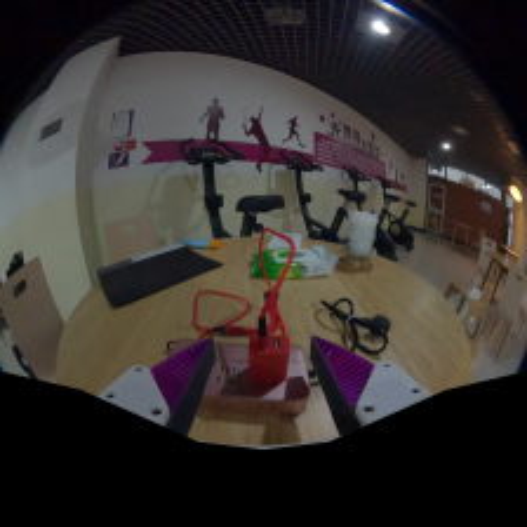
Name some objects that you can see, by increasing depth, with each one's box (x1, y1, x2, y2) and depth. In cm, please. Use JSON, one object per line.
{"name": "red charger", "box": [249, 334, 289, 383], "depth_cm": 17.0}
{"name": "pink tray", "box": [169, 339, 311, 416], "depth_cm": 17.7}
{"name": "black cable", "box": [322, 299, 391, 355], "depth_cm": 26.5}
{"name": "black laptop", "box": [96, 245, 224, 308], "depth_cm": 45.7}
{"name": "green wet wipes pack", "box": [249, 245, 339, 280], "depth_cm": 48.7}
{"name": "white plastic cup", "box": [348, 212, 379, 256], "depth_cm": 50.7}
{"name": "wooden chair", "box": [104, 214, 160, 264], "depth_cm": 111.5}
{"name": "exercise bike", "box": [179, 139, 285, 238], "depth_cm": 142.2}
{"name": "exercise bike", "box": [280, 148, 365, 245], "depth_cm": 202.7}
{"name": "exercise bike", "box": [343, 165, 372, 212], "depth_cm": 272.0}
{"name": "exercise bike", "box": [374, 181, 400, 261], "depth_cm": 272.2}
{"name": "exercise bike", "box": [388, 200, 416, 252], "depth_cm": 369.7}

